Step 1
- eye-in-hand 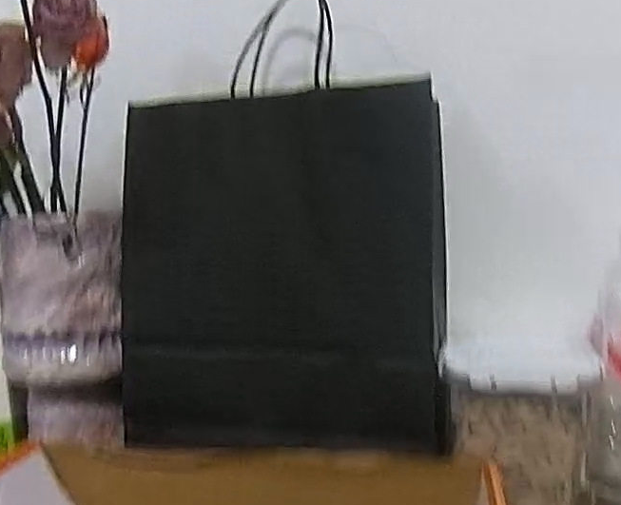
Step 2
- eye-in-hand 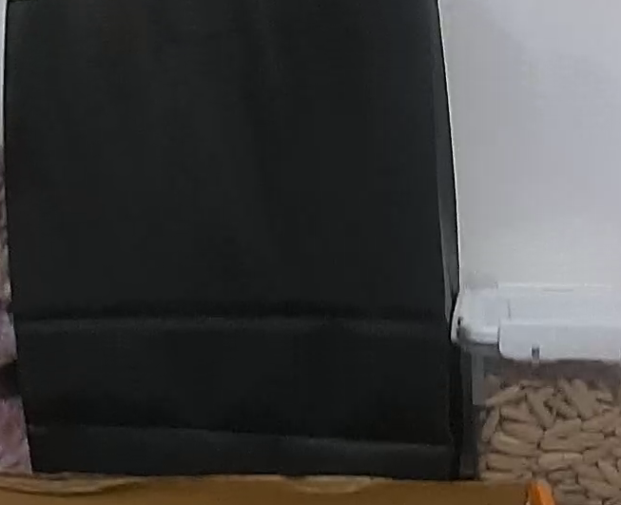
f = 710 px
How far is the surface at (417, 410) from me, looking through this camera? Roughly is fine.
34 centimeters
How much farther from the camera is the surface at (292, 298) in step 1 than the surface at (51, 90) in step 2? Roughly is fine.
15 centimeters
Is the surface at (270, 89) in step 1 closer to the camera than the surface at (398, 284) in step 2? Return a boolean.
False
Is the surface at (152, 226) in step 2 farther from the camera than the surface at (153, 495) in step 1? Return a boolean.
False
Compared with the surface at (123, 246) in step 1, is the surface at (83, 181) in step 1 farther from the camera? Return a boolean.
True
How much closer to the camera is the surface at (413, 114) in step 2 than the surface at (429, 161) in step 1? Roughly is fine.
17 centimeters
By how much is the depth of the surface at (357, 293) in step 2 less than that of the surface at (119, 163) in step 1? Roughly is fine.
35 centimeters
